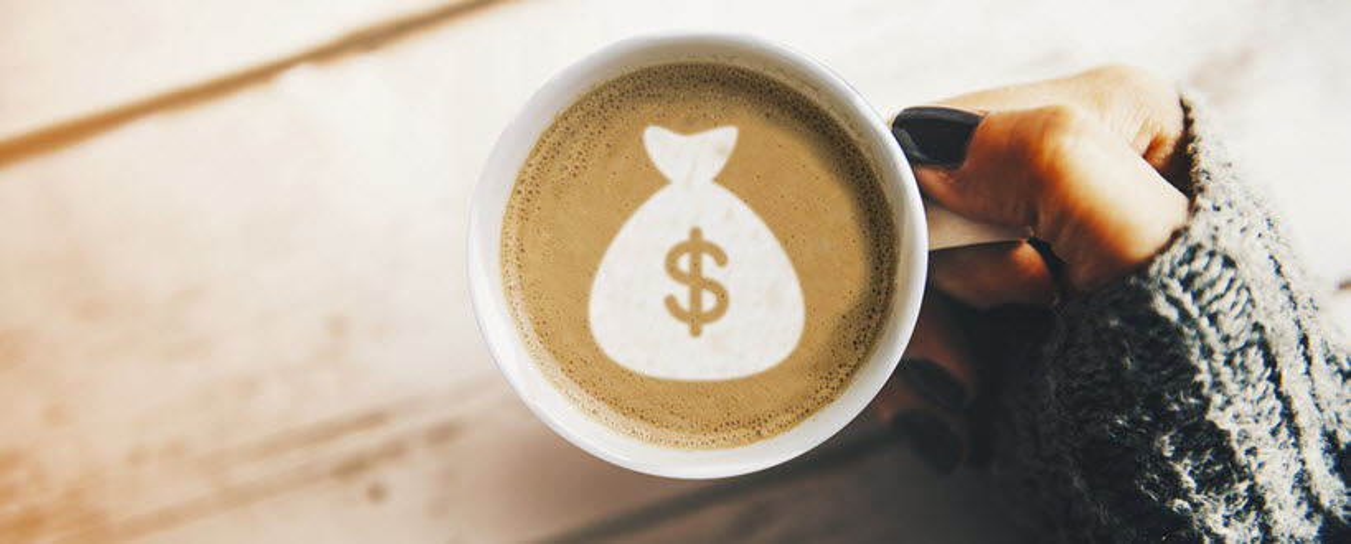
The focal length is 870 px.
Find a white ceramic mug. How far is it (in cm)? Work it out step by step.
Pixel: (769, 65)
Endpoints: (472, 287), (1016, 233)
Span in the image = √((1016 − 472)² + (287 − 233)²) = 547 px
Physical span ≈ 11.0 cm
Depth = focal length × physical span / span in the image = 870 × 11.0 / 547 = 17.5 cm
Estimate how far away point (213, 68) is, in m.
0.23
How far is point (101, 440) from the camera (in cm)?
23.5
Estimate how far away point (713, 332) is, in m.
0.18
